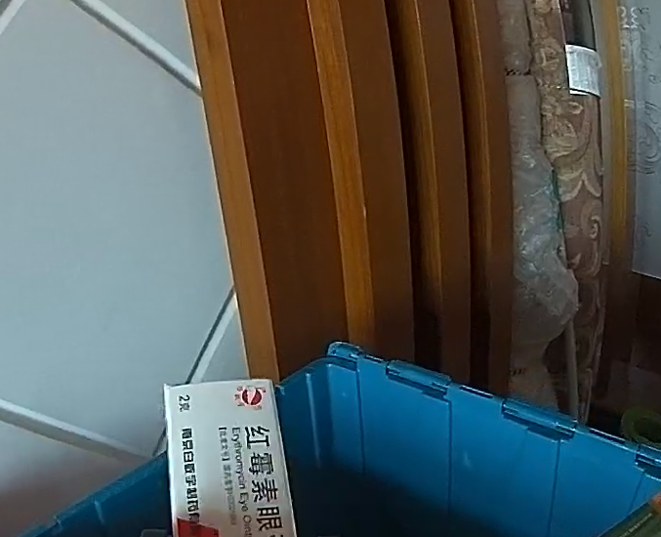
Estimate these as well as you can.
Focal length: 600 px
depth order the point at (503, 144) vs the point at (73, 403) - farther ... The point at (503, 144).
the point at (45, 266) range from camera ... 0.515m.
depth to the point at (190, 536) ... 0.111m.
